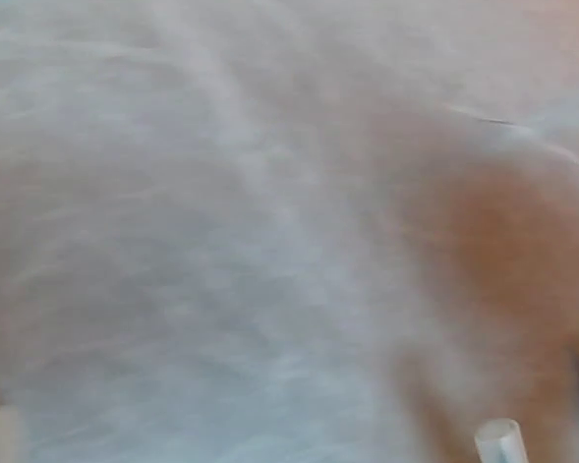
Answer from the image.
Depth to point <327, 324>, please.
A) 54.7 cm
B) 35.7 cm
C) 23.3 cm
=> C
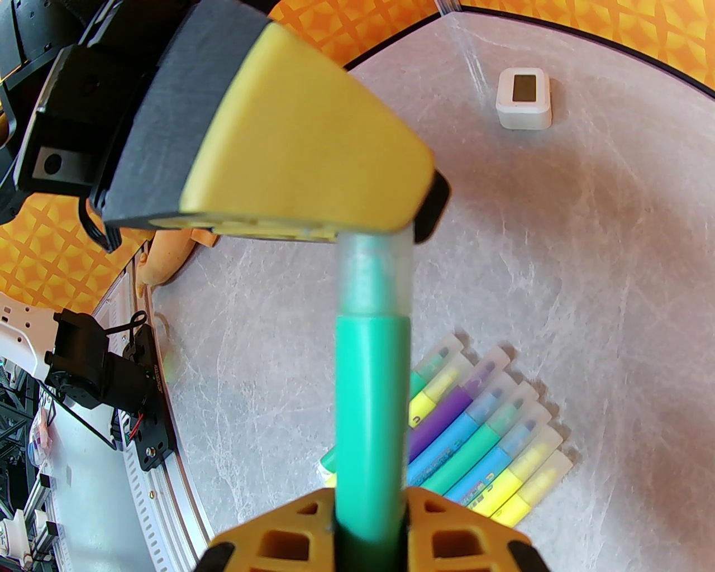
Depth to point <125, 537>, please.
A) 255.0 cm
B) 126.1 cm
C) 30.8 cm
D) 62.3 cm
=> C
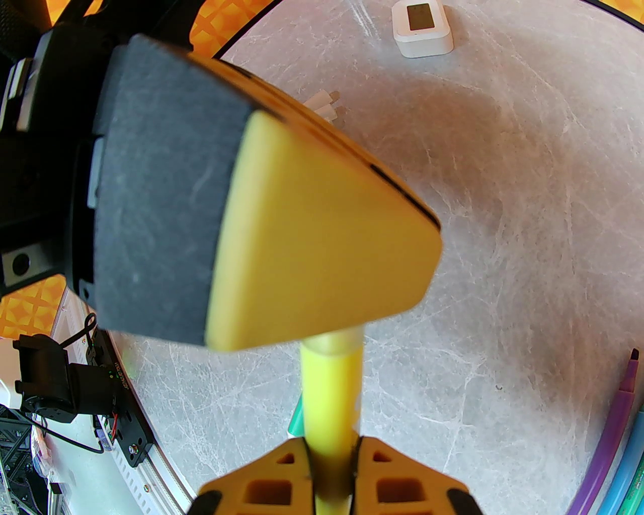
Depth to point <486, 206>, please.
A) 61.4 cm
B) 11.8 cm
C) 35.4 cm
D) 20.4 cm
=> D
